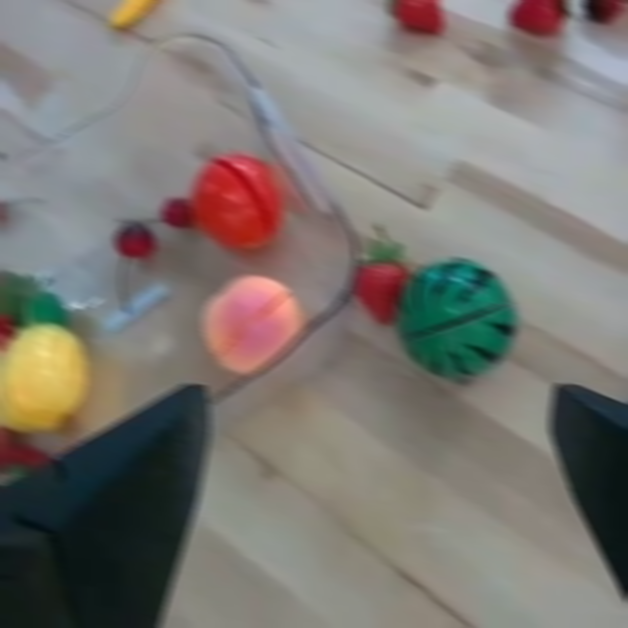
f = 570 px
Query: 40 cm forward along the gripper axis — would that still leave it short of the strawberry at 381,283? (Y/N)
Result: N
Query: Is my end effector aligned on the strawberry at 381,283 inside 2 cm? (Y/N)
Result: N
